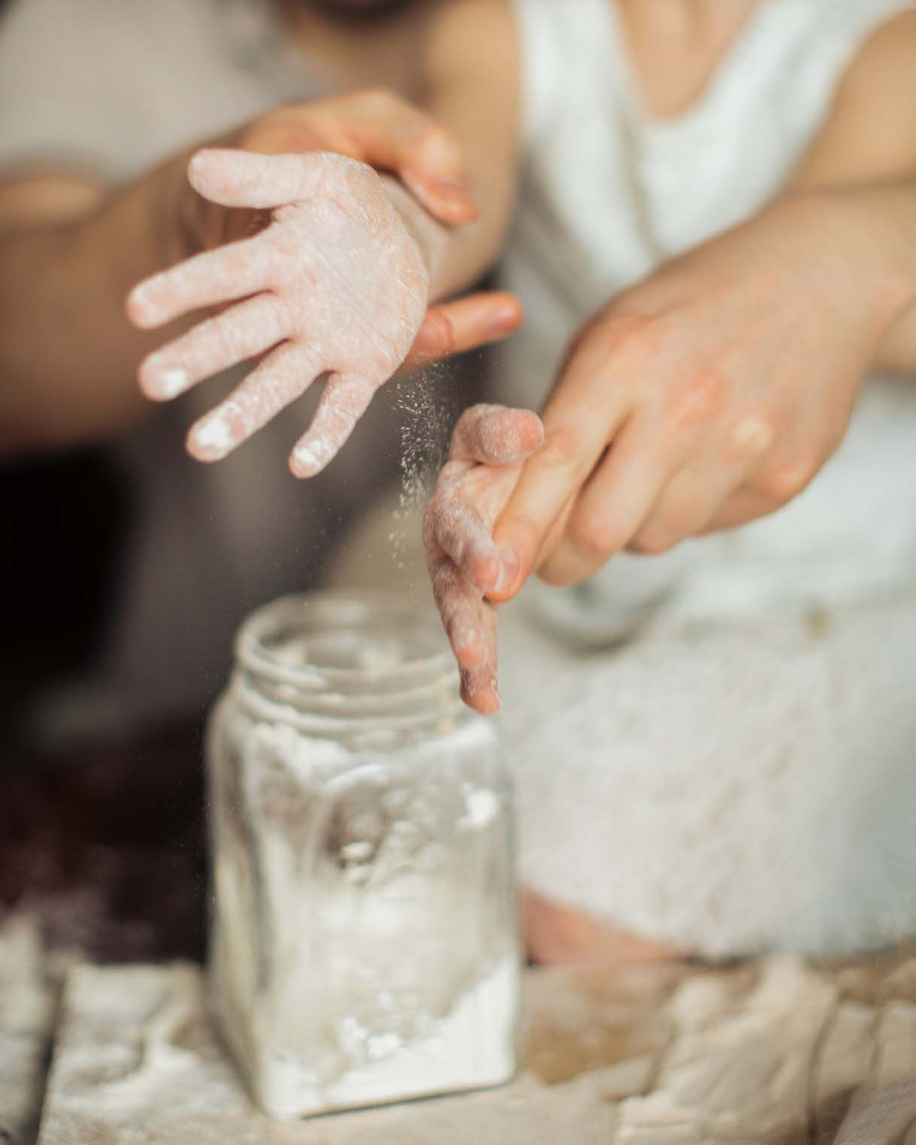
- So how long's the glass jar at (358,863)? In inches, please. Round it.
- 6 inches
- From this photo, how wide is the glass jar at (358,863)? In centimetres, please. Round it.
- 9 centimetres
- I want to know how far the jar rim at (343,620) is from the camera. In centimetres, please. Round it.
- 60 centimetres
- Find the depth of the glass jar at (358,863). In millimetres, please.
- 546 millimetres
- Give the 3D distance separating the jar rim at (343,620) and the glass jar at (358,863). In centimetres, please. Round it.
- 9 centimetres
